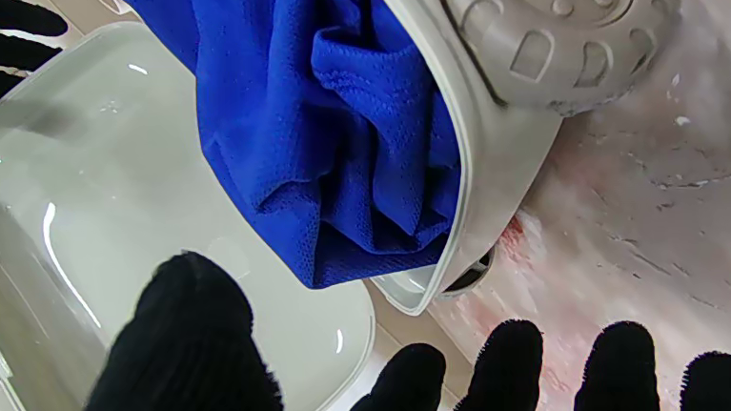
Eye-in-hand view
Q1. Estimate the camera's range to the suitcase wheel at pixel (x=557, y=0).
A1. 0.119 meters.

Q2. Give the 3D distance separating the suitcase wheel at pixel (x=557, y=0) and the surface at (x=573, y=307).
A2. 0.180 meters.

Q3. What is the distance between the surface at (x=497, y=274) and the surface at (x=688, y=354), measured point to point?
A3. 0.124 meters.

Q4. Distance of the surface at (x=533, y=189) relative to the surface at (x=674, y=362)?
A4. 0.097 meters.

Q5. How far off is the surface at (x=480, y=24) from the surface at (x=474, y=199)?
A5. 0.044 meters.

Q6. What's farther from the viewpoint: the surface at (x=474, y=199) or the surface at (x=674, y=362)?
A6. The surface at (x=674, y=362).

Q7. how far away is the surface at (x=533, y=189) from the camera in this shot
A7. 0.231 meters.

